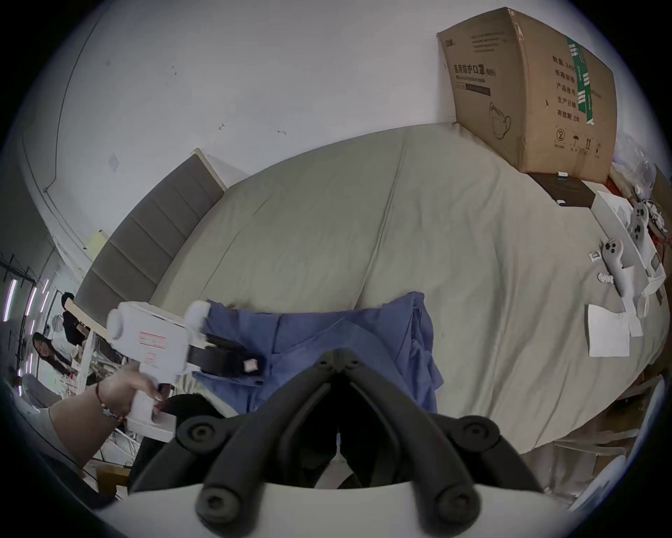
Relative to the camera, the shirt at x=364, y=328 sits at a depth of 253 millimeters.
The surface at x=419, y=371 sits 199 millimeters from the camera.
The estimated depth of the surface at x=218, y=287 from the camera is 469 millimeters.
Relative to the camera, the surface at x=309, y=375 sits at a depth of 80 millimeters.
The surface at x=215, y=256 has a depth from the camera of 590 millimeters.
